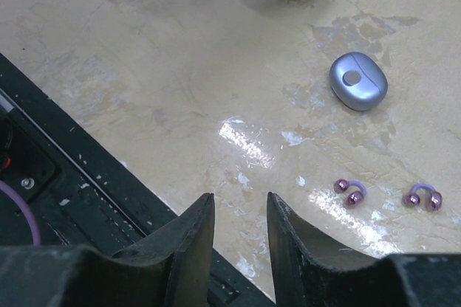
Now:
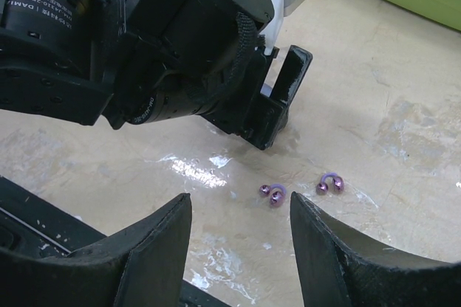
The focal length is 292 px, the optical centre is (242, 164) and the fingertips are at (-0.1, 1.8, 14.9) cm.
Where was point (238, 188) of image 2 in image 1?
[309, 175]
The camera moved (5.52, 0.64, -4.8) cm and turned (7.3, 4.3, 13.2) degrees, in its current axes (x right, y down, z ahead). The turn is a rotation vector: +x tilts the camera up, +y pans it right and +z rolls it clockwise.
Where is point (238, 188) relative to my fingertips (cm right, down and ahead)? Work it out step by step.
Match in image 1: (309, 175)
Lens distortion: small
Without the rotation = (309, 175) rotated by (-7.3, -4.3, -13.2) degrees = (292, 199)
Shift in x = 292 - 238 = 54 px
Pixels from centre = 292 - 242 = 50 px
Depth = (focal length * move right - pixels from centre * move ahead) / shift = (292 * 5.52 - 50 * (-4.8)) / 54 = (1611.84 - (-240)) / 54 = 1851.84 / 54 = 34.3 cm
Right of the camera = (x - centre x) * depth / focal length = (238 - 242) * 34.3 / 292 = -0.5 cm
Down from the camera = (y - centre y) * depth / focal length = (188 - 164) * 34.3 / 292 = 2.8 cm
From the fingertips = (right, down, depth) - fingertips = (-0.5, 2.8, 34.3) - (-0.1, 1.8, 14.9) = (-0.4, 1.0, 19.4) cm
Between the fingers? no
